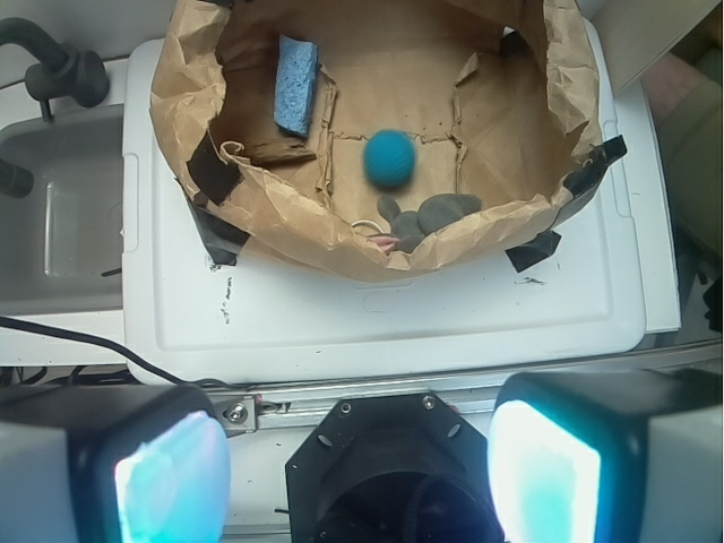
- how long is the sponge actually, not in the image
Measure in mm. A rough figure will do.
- Roughly 67 millimetres.
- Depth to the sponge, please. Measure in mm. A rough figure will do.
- Roughly 275 millimetres.
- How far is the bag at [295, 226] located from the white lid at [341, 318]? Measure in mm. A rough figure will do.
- Roughly 132 millimetres.
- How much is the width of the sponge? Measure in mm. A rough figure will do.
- Roughly 30 millimetres.
